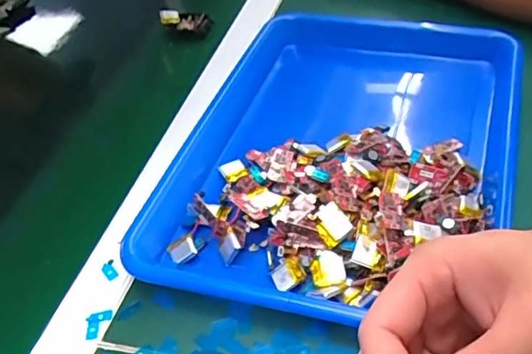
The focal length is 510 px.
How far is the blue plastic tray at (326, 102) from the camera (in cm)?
42.0
